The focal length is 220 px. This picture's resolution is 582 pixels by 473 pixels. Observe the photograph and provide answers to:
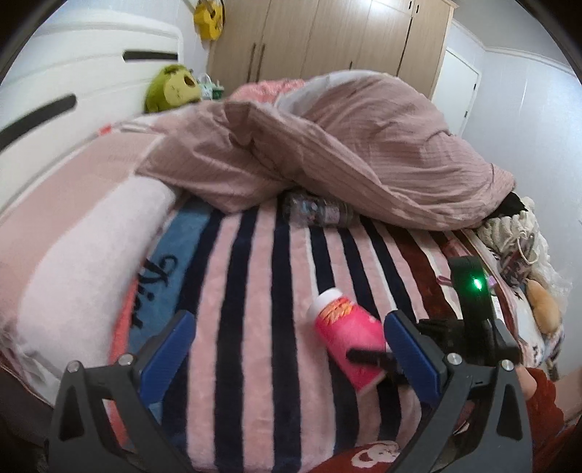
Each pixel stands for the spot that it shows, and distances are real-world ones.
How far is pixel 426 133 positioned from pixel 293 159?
354 mm

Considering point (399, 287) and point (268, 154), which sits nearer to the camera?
point (399, 287)

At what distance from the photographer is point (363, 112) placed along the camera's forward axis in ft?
1.449

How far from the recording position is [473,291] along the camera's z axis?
13.9 cm

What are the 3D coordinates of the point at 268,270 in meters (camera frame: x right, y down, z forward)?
(-0.034, 0.040, 0.351)

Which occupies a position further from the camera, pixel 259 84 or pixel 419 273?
pixel 259 84

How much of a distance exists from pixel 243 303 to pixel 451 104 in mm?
3254

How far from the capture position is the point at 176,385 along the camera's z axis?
195 mm

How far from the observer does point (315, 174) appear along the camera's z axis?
41.8 centimetres

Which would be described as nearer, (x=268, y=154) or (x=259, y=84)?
(x=268, y=154)

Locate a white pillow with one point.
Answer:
(91,254)

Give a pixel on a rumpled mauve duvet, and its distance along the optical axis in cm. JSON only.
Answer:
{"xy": [327, 145], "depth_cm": 38.4}

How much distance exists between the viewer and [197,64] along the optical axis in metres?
1.237

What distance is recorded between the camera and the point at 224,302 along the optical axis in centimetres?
29.2

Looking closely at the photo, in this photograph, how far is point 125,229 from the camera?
245 millimetres

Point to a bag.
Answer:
(520, 254)

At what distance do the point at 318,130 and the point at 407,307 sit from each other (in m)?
0.361

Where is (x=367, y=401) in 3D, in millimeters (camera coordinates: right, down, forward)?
(99, 200, 222)

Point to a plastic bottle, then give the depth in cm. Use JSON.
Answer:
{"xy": [320, 211], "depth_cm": 44.9}

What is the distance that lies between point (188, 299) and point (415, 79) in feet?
7.848

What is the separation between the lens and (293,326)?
0.941 ft

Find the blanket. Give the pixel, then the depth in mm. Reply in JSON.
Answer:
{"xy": [247, 291], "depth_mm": 314}

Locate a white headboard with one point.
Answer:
(73, 73)
